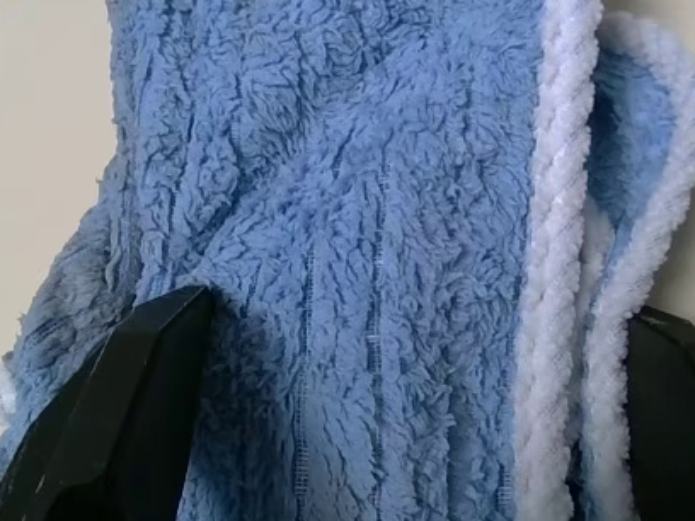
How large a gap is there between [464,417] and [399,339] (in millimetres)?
16

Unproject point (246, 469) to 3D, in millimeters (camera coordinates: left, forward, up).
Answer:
(17, 112, -35)

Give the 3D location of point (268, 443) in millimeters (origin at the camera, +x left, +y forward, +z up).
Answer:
(13, 111, -30)

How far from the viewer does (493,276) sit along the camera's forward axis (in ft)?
0.36

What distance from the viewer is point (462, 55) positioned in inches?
4.49

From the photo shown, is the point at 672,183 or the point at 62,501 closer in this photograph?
the point at 62,501

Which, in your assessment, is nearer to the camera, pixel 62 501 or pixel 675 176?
pixel 62 501

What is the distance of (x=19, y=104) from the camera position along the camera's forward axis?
0.19 m

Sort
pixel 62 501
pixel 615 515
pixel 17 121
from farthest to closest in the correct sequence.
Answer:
pixel 17 121
pixel 615 515
pixel 62 501

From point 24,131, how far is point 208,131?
0.09 metres

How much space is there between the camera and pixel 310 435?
0.11m

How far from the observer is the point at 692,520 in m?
0.09

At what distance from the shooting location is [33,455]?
0.249 ft

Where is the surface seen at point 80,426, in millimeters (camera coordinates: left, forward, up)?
(32, 79, -20)

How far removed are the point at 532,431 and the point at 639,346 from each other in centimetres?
2.2

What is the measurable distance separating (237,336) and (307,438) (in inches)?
0.82

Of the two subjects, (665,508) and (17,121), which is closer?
(665,508)

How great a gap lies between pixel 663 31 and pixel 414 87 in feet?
0.15

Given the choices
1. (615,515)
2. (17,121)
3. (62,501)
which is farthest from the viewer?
(17,121)

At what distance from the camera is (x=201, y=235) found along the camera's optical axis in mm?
120

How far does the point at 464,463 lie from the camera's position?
0.10 meters

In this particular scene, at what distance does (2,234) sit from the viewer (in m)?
0.18

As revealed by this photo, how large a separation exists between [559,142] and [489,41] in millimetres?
21
